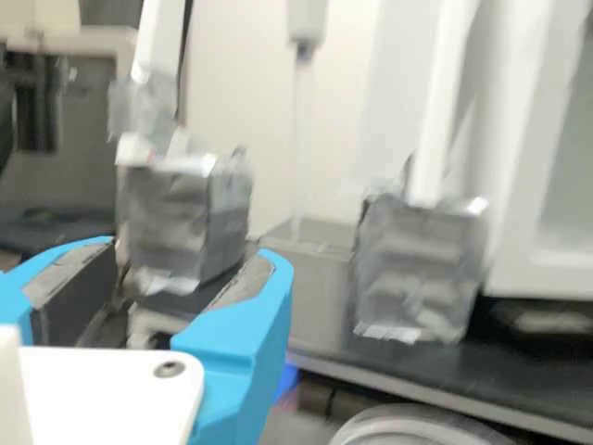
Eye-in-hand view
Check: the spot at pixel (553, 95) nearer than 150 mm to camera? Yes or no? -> No.
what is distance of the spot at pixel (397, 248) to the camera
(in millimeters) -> 322
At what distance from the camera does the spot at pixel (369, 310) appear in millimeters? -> 333
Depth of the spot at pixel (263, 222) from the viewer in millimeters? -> 1199
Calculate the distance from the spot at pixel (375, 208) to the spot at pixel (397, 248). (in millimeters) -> 38
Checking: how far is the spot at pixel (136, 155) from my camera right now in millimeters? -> 368
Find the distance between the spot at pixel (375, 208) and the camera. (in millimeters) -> 317
